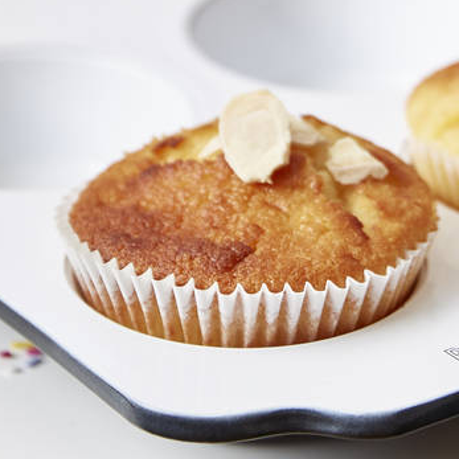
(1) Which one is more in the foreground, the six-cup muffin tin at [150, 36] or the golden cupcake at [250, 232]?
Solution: The golden cupcake
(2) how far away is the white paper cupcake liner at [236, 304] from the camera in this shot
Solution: 53.2 cm
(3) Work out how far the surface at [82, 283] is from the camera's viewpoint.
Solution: 55.3 cm
